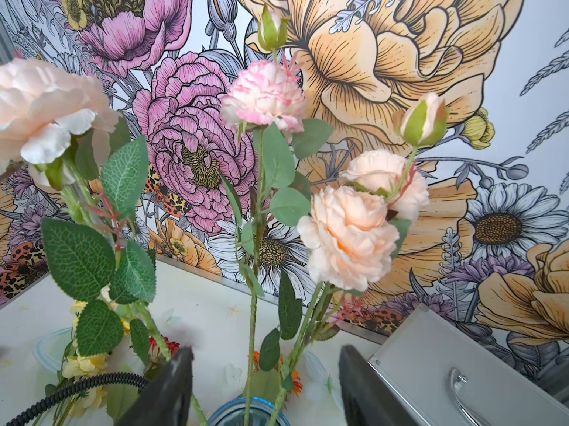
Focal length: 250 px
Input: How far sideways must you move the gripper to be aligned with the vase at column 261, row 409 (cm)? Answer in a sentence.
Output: The arm's lateral step to align the jaws with the vase at column 261, row 409 is 0.6 centimeters left.
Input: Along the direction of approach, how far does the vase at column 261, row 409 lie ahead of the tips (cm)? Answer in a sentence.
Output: The fingertips would draw level with the vase at column 261, row 409 after a forward move of 8.4 centimeters.
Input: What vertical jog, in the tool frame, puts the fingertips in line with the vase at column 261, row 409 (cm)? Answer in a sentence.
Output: The vertical component of the vase at column 261, row 409's offset from the gripper axis, in the wrist image, is 19.8 centimeters down.
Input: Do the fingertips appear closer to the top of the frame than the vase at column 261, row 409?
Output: Yes.
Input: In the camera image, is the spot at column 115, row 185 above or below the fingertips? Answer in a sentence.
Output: In the camera image, the spot at column 115, row 185 is above the fingertips.
